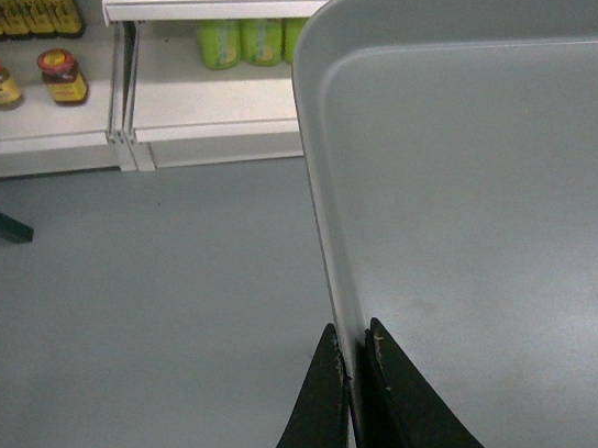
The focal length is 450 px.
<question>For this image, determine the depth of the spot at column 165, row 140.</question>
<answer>roughly 102.3 cm</answer>
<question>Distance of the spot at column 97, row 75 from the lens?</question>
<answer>roughly 109.3 cm</answer>
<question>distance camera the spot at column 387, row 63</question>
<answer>roughly 14.3 cm</answer>
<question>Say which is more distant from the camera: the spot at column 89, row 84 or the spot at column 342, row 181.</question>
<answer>the spot at column 89, row 84</answer>
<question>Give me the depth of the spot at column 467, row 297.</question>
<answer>roughly 10.7 cm</answer>
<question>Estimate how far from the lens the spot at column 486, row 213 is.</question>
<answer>roughly 11.9 cm</answer>
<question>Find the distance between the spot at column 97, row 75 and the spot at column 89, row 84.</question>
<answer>roughly 3.5 cm</answer>
